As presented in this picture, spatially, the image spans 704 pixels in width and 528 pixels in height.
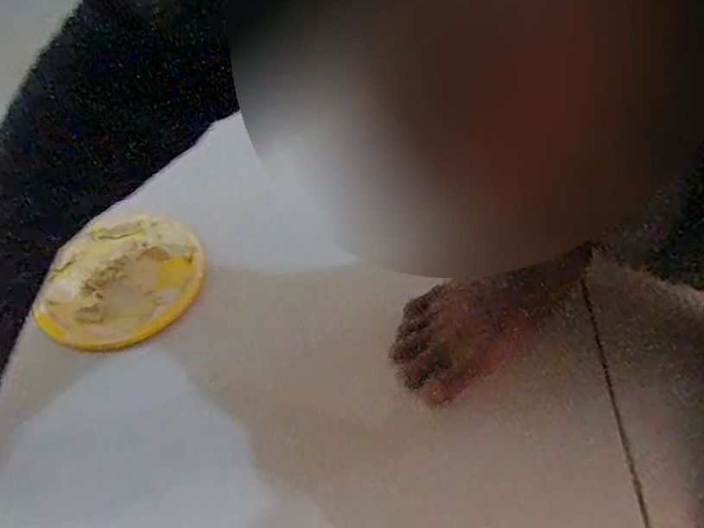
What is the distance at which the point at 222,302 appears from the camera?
60.1 centimetres

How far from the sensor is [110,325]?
56.3cm

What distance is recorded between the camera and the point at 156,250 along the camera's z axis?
0.632 meters

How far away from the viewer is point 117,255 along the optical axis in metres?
0.618

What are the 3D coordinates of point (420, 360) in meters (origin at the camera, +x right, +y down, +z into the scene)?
(0.063, 0.093, 0.550)

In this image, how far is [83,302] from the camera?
0.574 meters

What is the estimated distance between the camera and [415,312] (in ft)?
1.884

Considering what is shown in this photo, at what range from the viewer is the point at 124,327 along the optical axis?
0.562 metres

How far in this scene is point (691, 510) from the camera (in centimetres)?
45.3

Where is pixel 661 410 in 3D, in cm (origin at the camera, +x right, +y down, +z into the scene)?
(25.1, 11.8, 47.8)

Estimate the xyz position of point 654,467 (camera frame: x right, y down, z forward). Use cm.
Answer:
(24.0, 16.2, 46.9)

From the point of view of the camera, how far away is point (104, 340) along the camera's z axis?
1.806 ft
